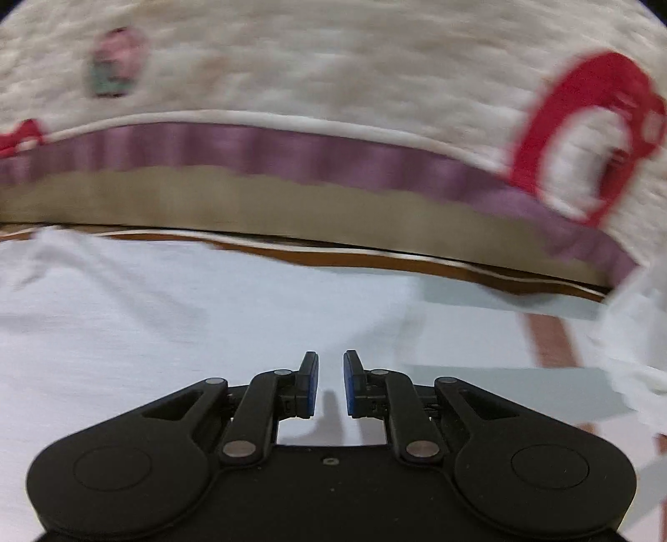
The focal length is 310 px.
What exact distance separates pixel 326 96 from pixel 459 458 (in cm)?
21.5

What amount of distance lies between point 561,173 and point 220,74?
0.253m

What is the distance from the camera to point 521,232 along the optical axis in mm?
250

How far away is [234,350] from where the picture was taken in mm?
221

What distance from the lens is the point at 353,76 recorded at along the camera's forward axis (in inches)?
6.76

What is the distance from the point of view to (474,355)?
0.247 metres

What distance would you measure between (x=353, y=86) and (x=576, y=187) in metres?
0.175

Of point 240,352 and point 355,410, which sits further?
point 240,352

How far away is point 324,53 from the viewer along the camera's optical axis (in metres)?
0.160

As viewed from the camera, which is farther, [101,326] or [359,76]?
[101,326]

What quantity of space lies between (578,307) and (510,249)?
0.146m

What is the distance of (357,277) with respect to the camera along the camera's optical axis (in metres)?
0.290

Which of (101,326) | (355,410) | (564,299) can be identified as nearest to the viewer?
(355,410)

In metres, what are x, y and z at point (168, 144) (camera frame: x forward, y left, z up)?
(0.215, 0.136, 0.121)

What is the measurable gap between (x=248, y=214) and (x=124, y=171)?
0.449 ft

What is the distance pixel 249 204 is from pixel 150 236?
0.431 feet

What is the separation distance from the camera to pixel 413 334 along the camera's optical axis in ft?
0.842

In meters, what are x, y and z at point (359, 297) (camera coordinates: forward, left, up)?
(0.276, -0.027, -0.009)

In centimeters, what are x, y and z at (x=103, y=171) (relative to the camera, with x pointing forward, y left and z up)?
(23.4, 22.8, 11.7)

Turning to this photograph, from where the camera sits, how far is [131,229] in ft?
0.985

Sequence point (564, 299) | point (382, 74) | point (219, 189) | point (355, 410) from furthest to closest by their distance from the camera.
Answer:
point (564, 299), point (219, 189), point (382, 74), point (355, 410)

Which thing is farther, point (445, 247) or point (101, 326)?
point (445, 247)

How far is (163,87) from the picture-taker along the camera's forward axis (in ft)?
0.578
